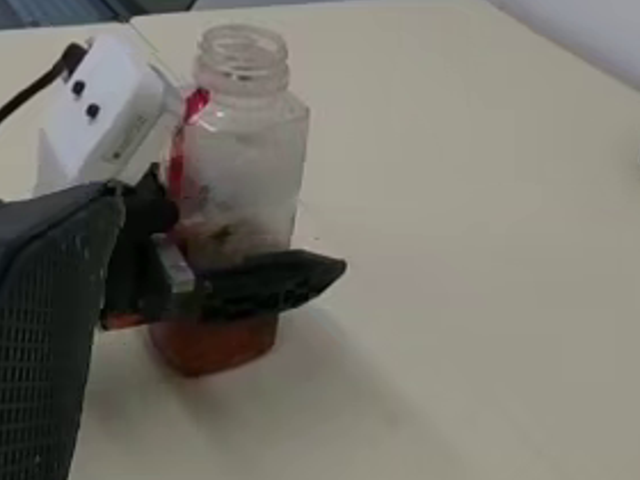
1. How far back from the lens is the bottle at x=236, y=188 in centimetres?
~36.0 cm
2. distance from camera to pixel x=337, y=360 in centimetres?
~43.9 cm
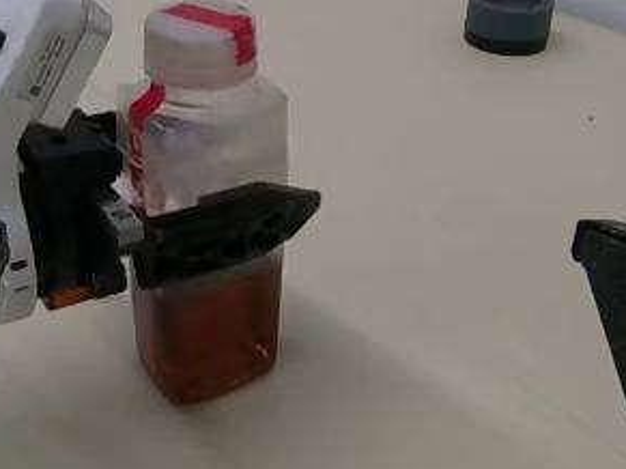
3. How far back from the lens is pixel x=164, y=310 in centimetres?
~31.4 cm
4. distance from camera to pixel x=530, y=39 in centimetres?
~62.0 cm
